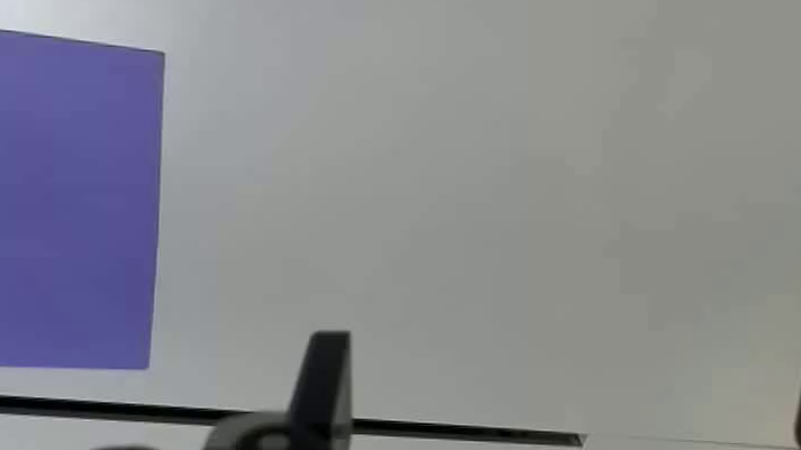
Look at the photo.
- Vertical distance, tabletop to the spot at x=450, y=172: 0.0 cm
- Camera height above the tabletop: 54.5 cm
